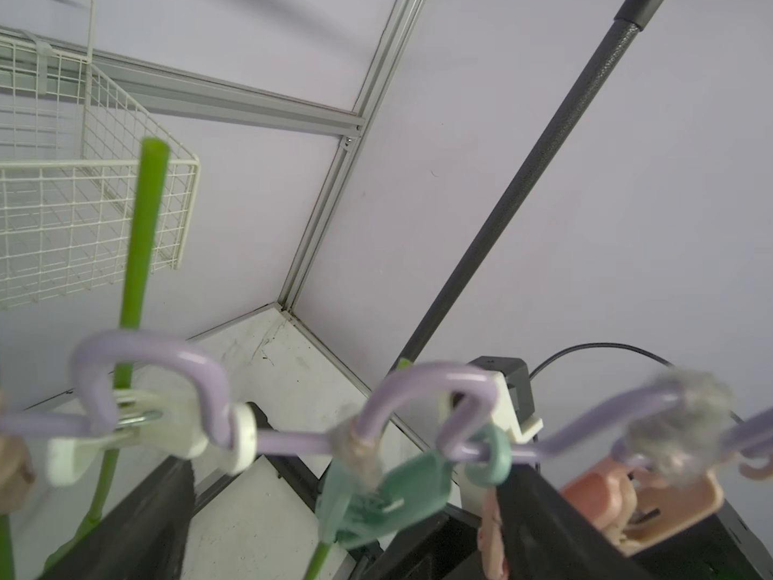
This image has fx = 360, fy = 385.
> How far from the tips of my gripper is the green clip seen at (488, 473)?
3 cm
